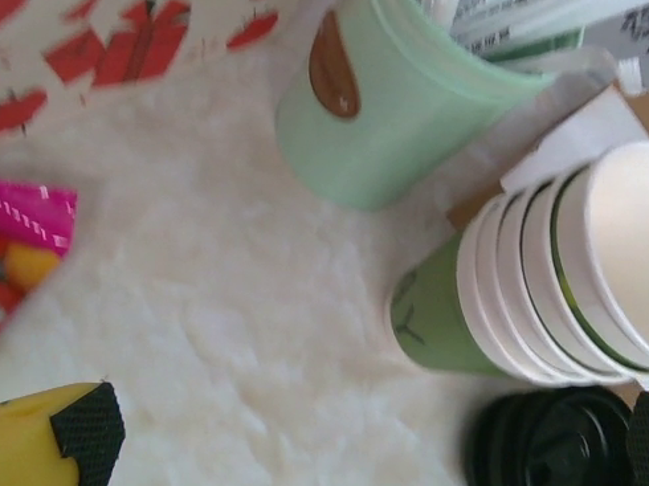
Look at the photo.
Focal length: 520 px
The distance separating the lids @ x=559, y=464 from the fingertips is 25.6 cm.
